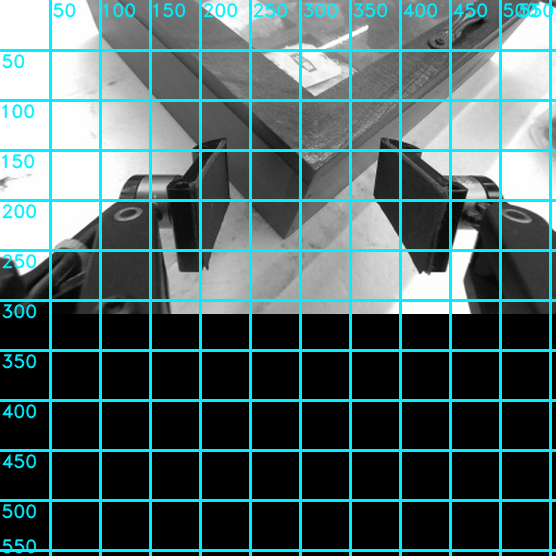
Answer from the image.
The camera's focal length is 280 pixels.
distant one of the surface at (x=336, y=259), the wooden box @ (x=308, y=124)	surface at (x=336, y=259)
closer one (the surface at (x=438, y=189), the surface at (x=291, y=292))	surface at (x=438, y=189)
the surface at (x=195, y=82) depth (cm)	11.5
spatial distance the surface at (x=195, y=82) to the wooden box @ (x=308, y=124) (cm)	5.2
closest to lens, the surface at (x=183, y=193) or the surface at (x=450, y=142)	surface at (x=183, y=193)
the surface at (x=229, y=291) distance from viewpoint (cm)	11.5
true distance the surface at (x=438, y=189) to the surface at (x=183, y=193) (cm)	6.3
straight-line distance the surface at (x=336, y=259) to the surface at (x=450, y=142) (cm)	11.7
